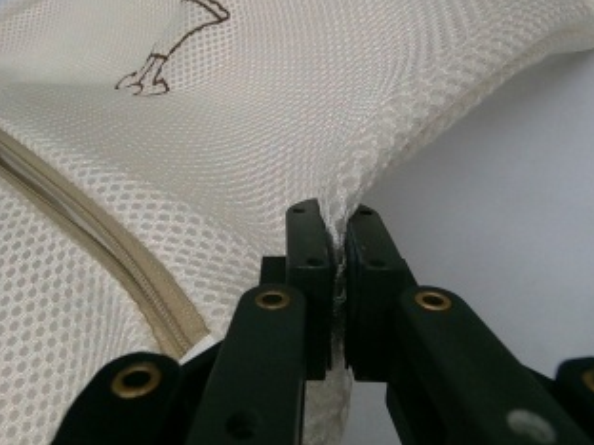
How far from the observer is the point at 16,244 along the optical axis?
14.7 cm

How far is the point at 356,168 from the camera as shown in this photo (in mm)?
100

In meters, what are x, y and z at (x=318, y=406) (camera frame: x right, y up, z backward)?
(0.004, -0.038, -0.085)

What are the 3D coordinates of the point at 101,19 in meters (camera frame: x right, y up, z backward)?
(-0.132, 0.137, -0.276)

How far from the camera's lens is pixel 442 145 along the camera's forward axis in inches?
7.42

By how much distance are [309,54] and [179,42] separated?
0.268ft

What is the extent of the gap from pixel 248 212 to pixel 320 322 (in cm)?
8.6

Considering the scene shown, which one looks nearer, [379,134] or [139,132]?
[379,134]

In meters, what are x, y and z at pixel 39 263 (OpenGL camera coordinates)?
(-0.087, -0.014, -0.138)

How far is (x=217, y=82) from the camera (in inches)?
8.56

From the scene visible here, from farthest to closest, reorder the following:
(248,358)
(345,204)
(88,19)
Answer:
(88,19) → (345,204) → (248,358)

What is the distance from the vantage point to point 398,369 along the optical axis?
0.07 meters

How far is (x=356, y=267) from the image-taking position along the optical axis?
79mm

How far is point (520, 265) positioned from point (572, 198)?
38 millimetres

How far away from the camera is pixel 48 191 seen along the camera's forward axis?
15.2cm

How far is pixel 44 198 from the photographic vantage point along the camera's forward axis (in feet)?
0.50

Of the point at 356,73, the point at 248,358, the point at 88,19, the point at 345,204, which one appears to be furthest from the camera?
the point at 88,19

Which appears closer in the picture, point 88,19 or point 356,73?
point 356,73

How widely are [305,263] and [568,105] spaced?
0.17 meters

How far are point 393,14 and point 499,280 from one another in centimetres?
11.9

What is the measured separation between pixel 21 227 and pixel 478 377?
0.16 meters

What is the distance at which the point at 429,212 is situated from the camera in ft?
0.56

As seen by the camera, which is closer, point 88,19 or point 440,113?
point 440,113
